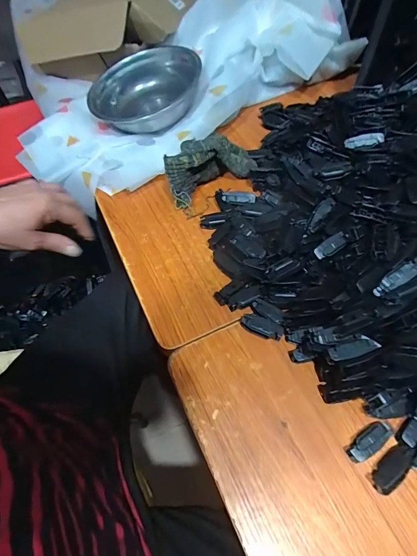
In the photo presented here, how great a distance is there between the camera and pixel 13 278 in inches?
37.01

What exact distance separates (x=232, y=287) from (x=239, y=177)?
206 mm

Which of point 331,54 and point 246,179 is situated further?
point 331,54

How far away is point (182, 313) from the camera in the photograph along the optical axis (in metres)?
0.41

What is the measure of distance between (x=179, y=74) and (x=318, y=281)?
479 millimetres

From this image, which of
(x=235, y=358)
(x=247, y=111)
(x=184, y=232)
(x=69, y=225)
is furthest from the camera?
(x=247, y=111)

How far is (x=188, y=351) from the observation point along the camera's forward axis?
14.87 inches

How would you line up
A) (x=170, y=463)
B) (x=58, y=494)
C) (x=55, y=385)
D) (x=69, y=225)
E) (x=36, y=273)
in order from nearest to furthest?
(x=58, y=494)
(x=69, y=225)
(x=55, y=385)
(x=170, y=463)
(x=36, y=273)

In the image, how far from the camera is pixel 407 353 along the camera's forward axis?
12.59 inches

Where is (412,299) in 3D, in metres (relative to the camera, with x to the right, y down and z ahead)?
(0.208, 0.022, 0.338)

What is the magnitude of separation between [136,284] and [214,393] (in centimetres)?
17.2

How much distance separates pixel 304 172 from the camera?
18.48 inches

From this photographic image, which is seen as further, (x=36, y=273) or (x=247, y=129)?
(x=36, y=273)

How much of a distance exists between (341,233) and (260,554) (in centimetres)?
32.0

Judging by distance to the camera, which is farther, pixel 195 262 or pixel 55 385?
pixel 55 385

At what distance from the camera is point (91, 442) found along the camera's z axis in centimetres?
41.2

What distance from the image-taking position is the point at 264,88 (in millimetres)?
641

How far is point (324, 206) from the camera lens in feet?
1.35

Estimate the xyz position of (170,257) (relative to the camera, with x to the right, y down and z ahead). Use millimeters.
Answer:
(-52, -28, 450)

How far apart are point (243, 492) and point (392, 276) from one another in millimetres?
257

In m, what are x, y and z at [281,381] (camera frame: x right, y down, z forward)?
(0.080, 0.114, 0.362)

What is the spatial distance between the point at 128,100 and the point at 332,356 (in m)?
0.56

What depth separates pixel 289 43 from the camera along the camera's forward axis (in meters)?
0.60
